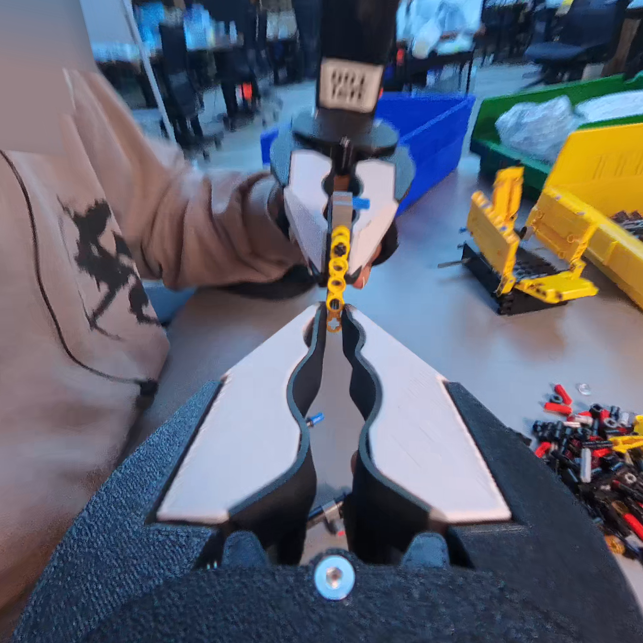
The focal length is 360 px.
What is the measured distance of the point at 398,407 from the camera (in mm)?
85

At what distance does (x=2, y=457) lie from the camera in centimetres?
19.1

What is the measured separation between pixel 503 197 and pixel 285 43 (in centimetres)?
589.3

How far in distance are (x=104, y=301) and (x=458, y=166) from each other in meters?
0.599

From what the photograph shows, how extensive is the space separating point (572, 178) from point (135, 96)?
14.020 feet

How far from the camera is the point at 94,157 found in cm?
34.0

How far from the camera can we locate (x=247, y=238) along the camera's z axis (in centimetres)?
37.1

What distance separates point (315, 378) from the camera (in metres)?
0.111

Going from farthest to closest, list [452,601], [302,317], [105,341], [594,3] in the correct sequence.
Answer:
[594,3], [105,341], [302,317], [452,601]

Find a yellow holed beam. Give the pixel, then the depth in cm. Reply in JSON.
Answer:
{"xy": [336, 273], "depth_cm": 15.3}

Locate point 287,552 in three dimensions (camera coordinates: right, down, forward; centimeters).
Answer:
(-1.8, 12.8, 19.0)

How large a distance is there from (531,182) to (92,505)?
1.859 ft

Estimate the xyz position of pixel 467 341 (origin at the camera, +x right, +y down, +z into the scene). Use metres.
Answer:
(0.126, 0.019, 0.302)

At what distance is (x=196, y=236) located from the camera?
380 millimetres

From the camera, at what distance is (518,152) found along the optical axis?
51.2cm

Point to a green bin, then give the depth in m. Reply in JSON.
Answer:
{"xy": [606, 101], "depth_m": 0.529}

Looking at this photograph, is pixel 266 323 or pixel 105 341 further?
pixel 266 323

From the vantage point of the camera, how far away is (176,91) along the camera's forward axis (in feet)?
10.768

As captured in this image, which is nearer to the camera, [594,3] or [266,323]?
[266,323]

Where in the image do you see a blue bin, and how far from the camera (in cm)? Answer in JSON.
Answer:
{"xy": [430, 133], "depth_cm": 48.9}
